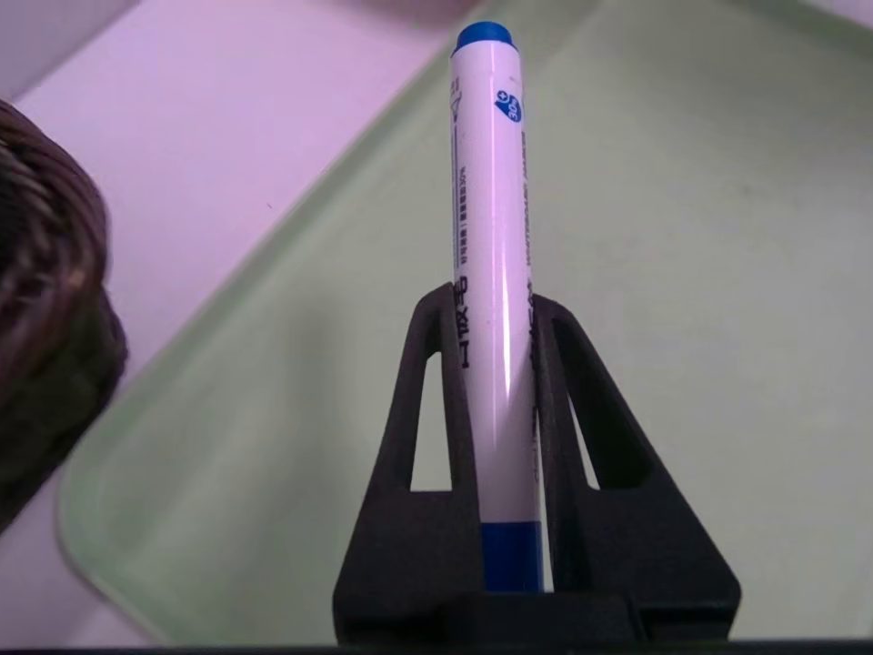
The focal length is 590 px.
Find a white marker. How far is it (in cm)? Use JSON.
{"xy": [490, 228], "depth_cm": 11.9}
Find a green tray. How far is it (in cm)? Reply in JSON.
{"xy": [775, 272], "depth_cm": 24.2}
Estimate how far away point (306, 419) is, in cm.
22.3
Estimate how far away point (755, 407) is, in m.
0.220
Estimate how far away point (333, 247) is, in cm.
25.2
